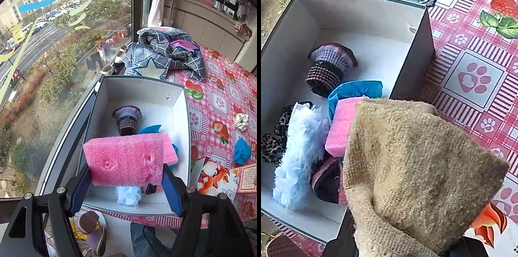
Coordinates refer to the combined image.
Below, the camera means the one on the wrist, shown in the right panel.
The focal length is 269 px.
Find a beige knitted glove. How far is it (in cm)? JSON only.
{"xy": [415, 181], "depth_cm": 8.8}
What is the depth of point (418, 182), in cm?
8.8
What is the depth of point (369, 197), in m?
0.095
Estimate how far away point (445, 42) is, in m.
0.363
